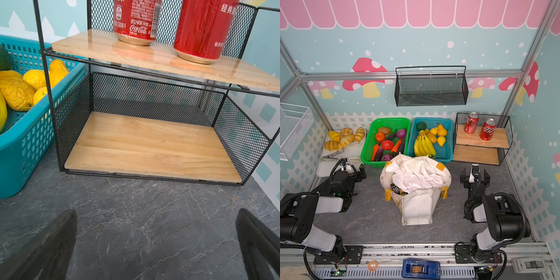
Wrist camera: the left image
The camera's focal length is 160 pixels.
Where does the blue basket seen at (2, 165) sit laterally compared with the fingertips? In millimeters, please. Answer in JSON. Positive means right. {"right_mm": -150}
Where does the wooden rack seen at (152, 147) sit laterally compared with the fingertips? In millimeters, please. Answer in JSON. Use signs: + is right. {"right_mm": -5}
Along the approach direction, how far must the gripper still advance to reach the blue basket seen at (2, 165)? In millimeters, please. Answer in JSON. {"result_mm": 68}
